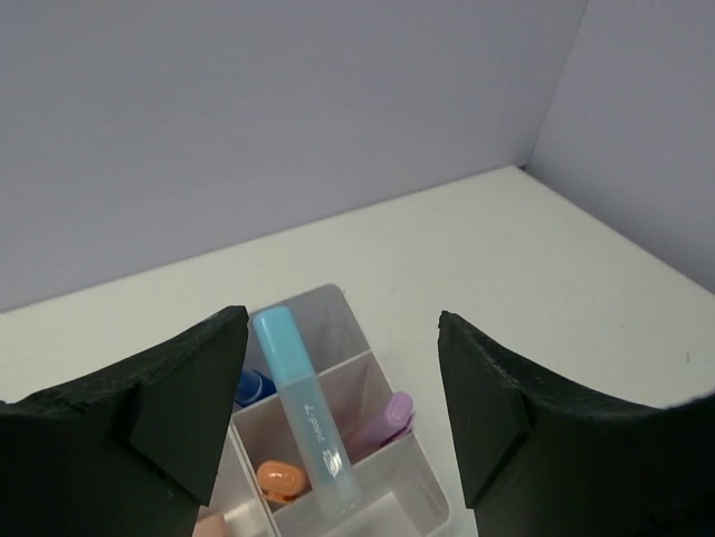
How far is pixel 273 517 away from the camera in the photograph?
22.0 centimetres

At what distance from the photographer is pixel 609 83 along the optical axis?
583 millimetres

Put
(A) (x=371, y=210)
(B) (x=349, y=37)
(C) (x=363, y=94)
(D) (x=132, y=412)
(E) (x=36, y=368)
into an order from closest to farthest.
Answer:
(D) (x=132, y=412) → (E) (x=36, y=368) → (B) (x=349, y=37) → (C) (x=363, y=94) → (A) (x=371, y=210)

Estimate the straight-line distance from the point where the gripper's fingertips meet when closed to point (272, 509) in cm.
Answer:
13.9

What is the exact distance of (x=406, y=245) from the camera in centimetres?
53.7

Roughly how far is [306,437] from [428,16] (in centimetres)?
43.1

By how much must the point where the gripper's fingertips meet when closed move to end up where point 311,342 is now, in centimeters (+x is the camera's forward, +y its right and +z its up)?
(16.7, -2.7, -3.4)

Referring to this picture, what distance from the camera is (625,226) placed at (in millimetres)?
626

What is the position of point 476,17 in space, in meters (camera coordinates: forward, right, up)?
(0.489, 0.134, 0.286)

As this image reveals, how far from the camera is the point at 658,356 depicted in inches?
17.36

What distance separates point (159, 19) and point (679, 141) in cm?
58.6

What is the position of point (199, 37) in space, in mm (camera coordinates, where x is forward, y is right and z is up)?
(355, -129, 192)

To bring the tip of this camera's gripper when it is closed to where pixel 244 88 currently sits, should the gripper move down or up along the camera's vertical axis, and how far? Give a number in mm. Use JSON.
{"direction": "up", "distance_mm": 185}

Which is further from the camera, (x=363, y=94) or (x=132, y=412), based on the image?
(x=363, y=94)

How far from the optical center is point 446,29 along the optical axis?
478mm

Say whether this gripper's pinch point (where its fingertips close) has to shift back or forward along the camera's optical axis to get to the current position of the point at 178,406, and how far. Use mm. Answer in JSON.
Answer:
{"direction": "back", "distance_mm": 53}

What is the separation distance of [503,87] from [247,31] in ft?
1.193

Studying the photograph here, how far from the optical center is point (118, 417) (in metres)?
0.073

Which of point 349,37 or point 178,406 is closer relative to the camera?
point 178,406

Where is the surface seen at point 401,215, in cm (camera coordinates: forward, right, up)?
(58.4, 5.8, 7.6)

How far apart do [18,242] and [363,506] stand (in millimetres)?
365

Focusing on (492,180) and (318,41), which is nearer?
(318,41)

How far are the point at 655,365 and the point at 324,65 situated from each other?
0.442 metres

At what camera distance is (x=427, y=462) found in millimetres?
260

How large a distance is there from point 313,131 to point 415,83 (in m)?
0.135

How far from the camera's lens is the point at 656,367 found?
0.430 m

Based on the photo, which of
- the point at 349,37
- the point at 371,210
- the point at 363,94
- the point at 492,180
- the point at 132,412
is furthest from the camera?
the point at 492,180
